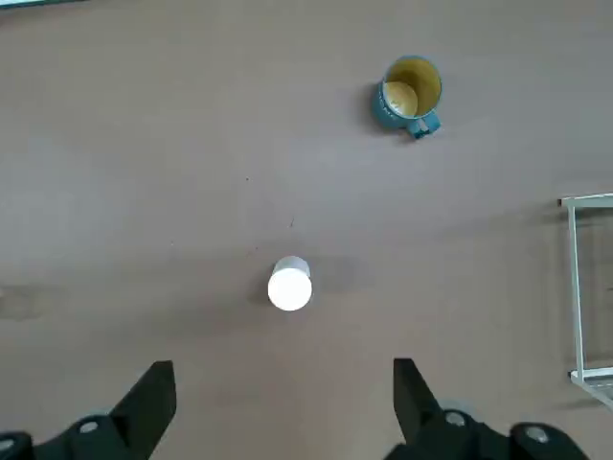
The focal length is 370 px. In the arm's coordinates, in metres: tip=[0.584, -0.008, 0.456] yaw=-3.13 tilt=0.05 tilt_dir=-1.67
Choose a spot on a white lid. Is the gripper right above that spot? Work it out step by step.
White lid: pixel (290, 289)
Spot straight below the gripper: (301, 248)
Error right in the picture: about -0.012 m
Error up in the picture: about -0.041 m
Picture right, in the arm's axes = (cos(yaw), sin(yaw)) = (cos(-3.13), sin(-3.13)) = (-1.000, -0.012)
Picture up, in the arm's axes = (-sin(yaw), cos(yaw)) = (0.012, -1.000)
Move = error right * picture right + error up * picture up = -0.012 * (-1.000, -0.012) + (-0.041) * (0.012, -1.000) = (0.012, 0.041) m
Goal = tip + move = (0.584, -0.008) + (0.012, 0.041) = (0.596, 0.033) m
Distance to move = sqrt(0.012^2 + 0.041^2) = 0.043 m
Lined up (within 0.02 m)? 0.043 >= 0.02, so no
